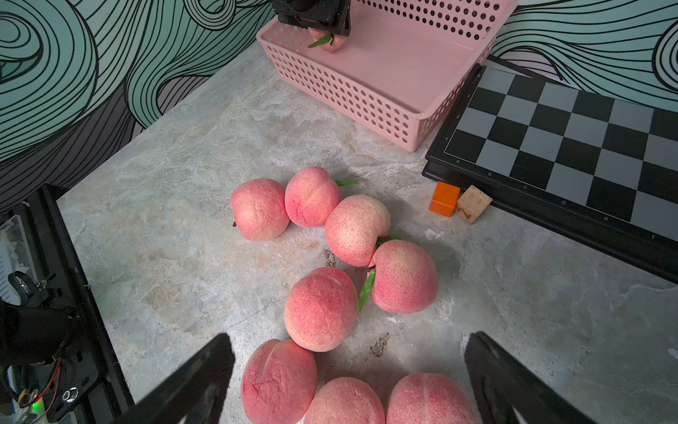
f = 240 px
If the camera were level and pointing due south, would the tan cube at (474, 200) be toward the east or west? west
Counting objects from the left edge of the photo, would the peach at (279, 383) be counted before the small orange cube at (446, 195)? yes
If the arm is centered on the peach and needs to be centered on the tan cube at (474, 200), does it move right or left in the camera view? right
